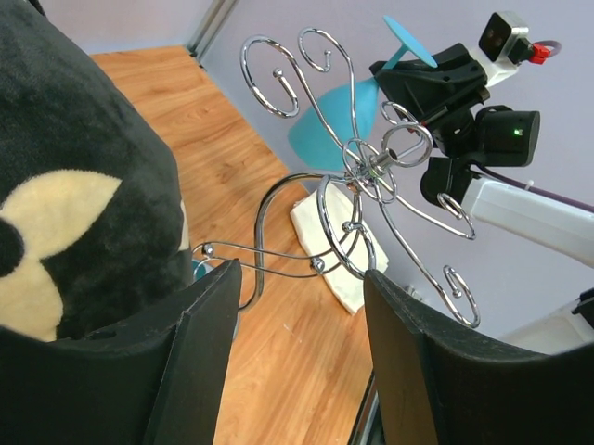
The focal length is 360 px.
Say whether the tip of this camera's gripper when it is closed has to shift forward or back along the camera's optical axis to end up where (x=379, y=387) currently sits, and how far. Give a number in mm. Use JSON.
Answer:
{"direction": "back", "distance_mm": 39}

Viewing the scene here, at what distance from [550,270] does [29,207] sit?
2.700 ft

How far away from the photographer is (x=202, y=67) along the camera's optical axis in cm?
80.9

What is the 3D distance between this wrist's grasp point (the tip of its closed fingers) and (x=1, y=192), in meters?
0.171

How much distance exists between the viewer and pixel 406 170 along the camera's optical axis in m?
0.739

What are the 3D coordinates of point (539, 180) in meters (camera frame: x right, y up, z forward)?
(0.424, 0.081, 0.642)

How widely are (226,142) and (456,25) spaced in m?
0.444

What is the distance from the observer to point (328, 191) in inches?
30.33

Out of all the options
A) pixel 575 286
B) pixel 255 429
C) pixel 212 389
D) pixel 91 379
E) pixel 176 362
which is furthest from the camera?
pixel 575 286

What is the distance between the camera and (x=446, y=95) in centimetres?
40.7

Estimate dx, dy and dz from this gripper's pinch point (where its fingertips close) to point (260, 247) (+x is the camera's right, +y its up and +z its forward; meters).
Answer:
(-0.040, -0.003, 0.204)

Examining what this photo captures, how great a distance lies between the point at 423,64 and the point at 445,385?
40.8cm

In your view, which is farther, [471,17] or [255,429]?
[471,17]

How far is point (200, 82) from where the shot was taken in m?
0.728

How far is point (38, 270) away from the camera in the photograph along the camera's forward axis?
0.215 meters

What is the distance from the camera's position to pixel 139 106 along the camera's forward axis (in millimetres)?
588

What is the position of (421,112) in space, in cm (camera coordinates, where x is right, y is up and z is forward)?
(13.8, 13.2, 42.0)

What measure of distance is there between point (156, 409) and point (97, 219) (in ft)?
0.708

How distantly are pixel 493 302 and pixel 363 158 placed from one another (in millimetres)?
673

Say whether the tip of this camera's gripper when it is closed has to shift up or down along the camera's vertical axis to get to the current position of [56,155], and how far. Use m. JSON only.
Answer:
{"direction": "up", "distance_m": 0.062}

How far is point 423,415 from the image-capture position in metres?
0.071

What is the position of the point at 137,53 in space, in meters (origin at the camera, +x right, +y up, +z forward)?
(-0.298, 0.312, 0.647)

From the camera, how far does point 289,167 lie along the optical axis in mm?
823

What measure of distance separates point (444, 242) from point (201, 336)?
759 millimetres

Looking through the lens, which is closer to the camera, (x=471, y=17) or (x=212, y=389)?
(x=212, y=389)

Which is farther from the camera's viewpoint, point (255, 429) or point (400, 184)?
point (400, 184)

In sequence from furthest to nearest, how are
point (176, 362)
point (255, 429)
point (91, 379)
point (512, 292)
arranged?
point (512, 292)
point (255, 429)
point (176, 362)
point (91, 379)
